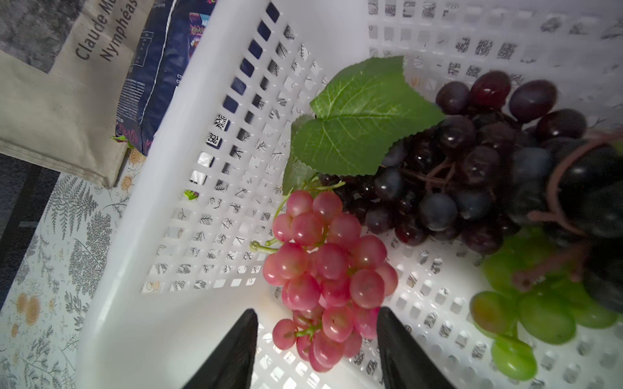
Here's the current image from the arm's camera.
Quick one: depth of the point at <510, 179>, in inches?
approx. 3.9 inches
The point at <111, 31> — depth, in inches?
approx. 10.2 inches
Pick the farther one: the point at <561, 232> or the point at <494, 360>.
the point at <494, 360>
